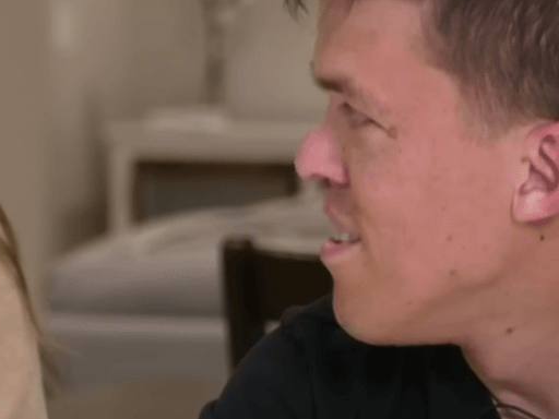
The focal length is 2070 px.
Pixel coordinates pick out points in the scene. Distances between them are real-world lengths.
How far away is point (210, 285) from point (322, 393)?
8.27 ft

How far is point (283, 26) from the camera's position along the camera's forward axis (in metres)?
7.62

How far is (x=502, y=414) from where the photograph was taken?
4.26 feet

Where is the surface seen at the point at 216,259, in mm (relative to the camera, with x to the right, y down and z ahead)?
(-118, 93, 3887)

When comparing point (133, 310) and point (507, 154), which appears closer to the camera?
point (507, 154)

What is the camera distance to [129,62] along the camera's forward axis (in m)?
7.77

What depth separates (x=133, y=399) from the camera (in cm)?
240

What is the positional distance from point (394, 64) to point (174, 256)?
2.81m

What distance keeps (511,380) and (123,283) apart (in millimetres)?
2655

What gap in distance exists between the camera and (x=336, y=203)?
121cm

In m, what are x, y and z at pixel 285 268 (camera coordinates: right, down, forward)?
(0.01, 0.06, 1.93)

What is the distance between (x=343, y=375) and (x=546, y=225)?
20cm

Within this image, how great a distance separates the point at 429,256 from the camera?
1.18m

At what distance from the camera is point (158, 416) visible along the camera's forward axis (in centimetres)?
227

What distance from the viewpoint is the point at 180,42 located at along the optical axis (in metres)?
7.76

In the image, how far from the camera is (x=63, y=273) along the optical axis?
3.95 m

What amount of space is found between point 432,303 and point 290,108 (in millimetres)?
6493

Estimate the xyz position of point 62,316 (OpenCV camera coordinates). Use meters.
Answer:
(-0.41, 0.20, 3.90)

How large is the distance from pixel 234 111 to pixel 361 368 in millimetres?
6439

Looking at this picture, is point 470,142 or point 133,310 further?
point 133,310

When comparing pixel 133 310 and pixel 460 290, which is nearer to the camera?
pixel 460 290
